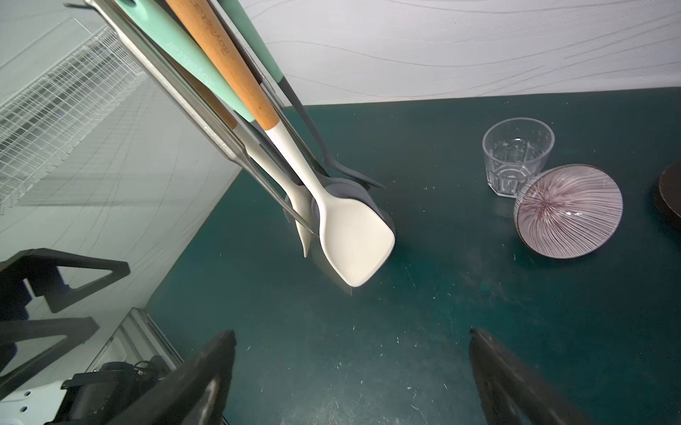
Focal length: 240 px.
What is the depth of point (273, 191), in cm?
27.8
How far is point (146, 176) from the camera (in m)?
0.617
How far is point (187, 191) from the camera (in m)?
0.697
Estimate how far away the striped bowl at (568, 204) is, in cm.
29.0
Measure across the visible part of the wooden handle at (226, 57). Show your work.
True size ≈ 1.9 cm
Edge pixels: (216, 66), (237, 50)
Size in the image = √((237 - 216)² + (66 - 50)²) = 26 px
